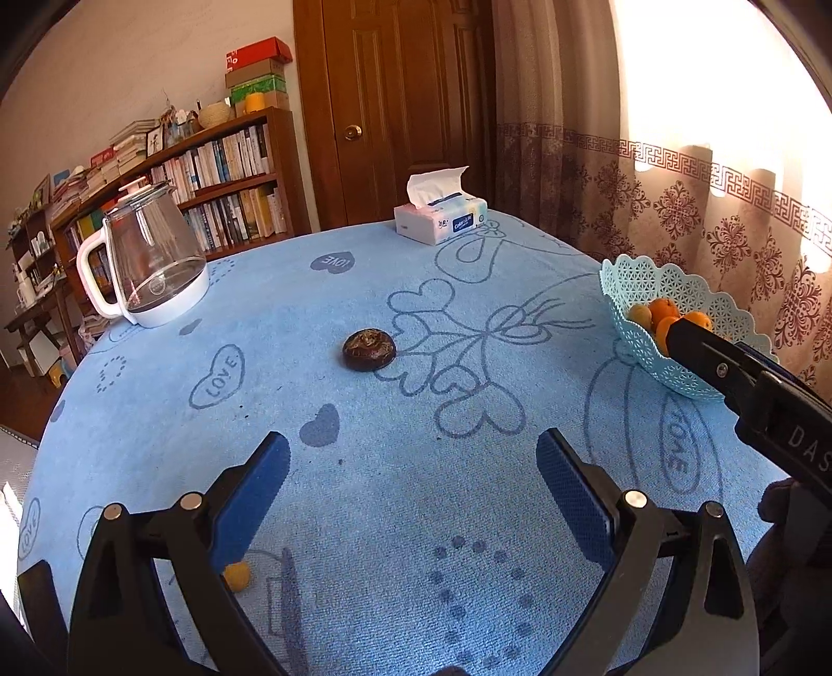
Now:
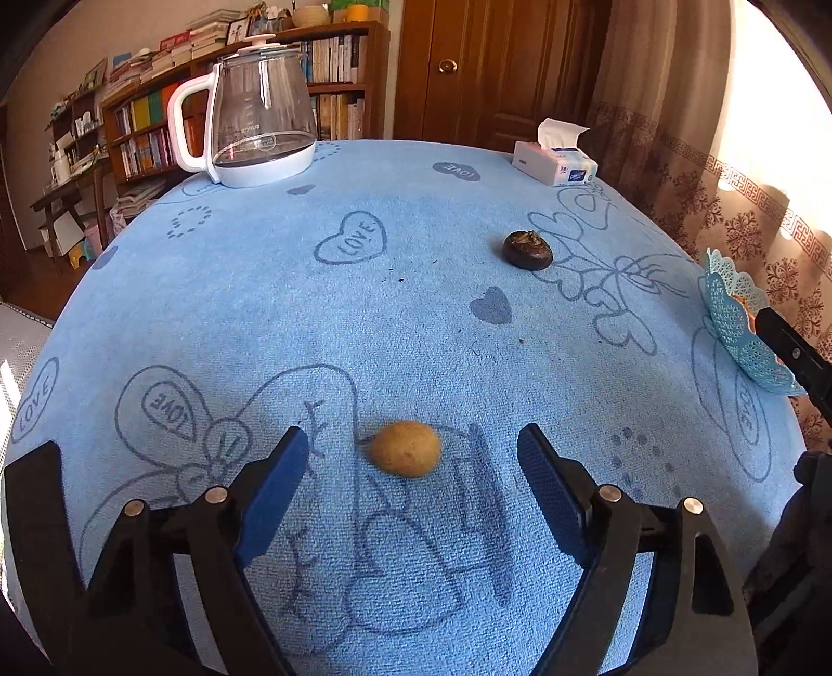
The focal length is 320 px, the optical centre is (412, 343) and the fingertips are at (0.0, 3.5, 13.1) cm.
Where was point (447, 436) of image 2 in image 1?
[264, 558]
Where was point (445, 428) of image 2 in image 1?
[264, 552]
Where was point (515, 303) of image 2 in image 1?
[346, 417]
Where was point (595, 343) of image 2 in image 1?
[431, 442]
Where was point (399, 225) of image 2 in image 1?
[256, 354]
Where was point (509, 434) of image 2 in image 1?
[315, 557]
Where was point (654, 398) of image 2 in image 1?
[510, 490]
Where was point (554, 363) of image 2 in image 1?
[372, 479]
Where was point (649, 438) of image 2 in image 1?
[491, 543]
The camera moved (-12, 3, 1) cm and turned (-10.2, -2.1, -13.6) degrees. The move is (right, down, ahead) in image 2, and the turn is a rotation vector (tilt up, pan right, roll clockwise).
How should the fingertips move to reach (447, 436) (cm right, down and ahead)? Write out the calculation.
In image 1: (264, 558)
Lens distortion: too large to triangulate
Depth by eye: about 14.9 cm
Right of the camera: about 1.7 cm
Down from the camera: about 4.5 cm
Offset = (right, down, depth) - fingertips = (1.7, 4.5, 14.9) - (0.0, 3.5, 13.1) = (1.7, 1.0, 1.8) cm
Would the fingertips close on that exact spot? no
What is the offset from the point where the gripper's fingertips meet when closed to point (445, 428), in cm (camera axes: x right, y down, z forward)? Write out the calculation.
In image 1: (264, 552)
Lens distortion: too large to triangulate
Depth by eye: about 15.1 cm
Right of the camera: about 1.6 cm
Down from the camera: about 4.2 cm
Offset = (right, down, depth) - fingertips = (1.6, 4.2, 15.1) - (0.0, 3.5, 13.1) = (1.6, 0.7, 2.0) cm
Would the fingertips close on that exact spot? no
